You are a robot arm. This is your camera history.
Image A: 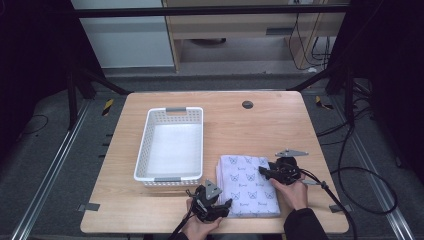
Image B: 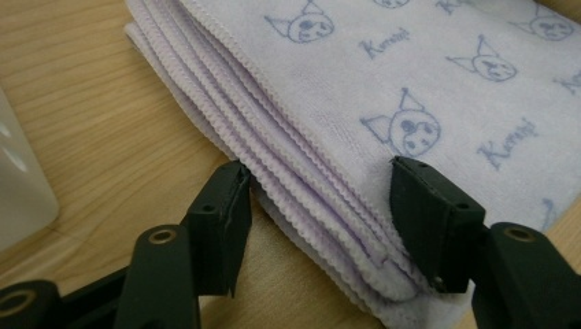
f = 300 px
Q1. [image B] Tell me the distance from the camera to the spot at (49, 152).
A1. Depth: 11 cm.

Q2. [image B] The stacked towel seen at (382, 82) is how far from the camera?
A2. I'd say 10 cm.

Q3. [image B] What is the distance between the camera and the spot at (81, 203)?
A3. Around 10 cm.

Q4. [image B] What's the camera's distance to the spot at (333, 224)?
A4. 8 cm from the camera.

